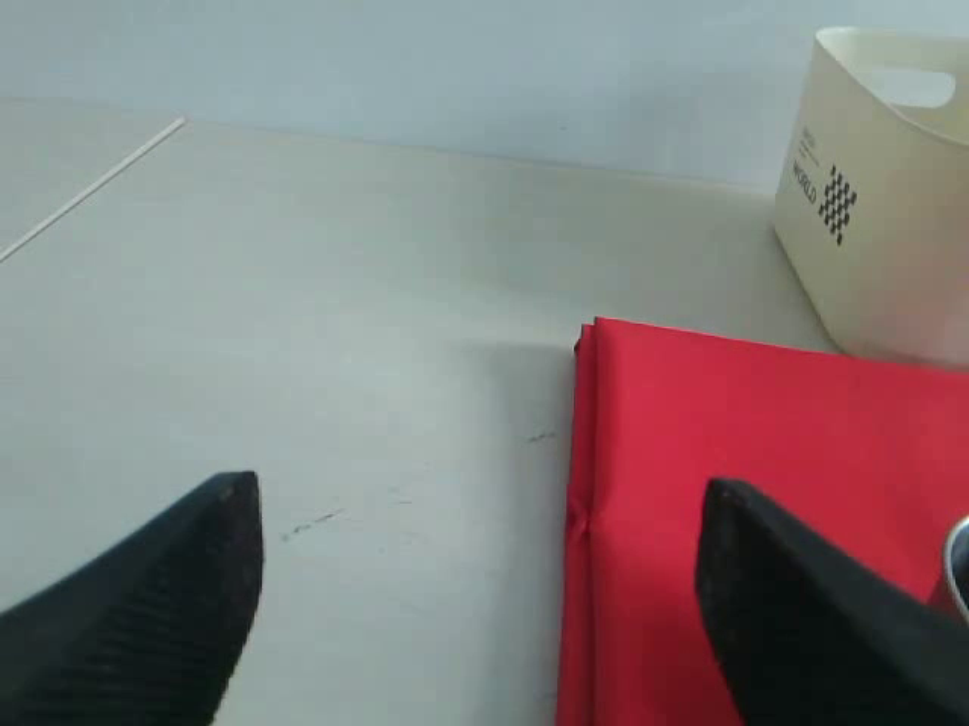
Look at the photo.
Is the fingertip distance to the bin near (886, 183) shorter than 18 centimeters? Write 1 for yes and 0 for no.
0

